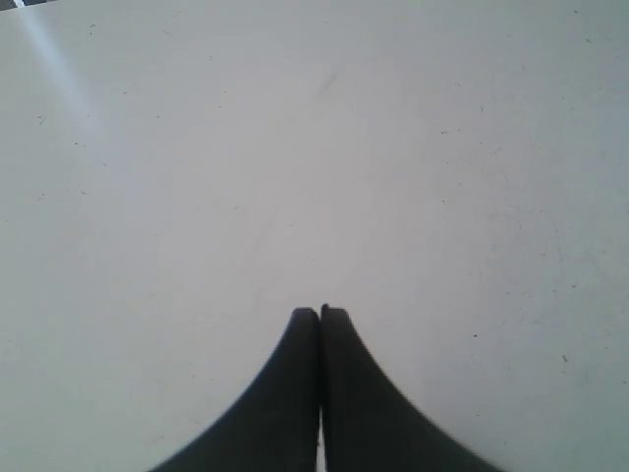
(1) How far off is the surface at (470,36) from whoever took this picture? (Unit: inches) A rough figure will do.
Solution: 18
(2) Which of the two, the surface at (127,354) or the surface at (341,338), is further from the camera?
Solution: surface at (127,354)
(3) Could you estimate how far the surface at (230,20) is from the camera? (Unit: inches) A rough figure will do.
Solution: 22
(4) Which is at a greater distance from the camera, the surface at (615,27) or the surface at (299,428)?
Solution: surface at (615,27)
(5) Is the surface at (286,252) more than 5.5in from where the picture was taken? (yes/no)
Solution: Yes.
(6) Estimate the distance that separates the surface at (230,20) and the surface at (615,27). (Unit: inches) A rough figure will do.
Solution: 15
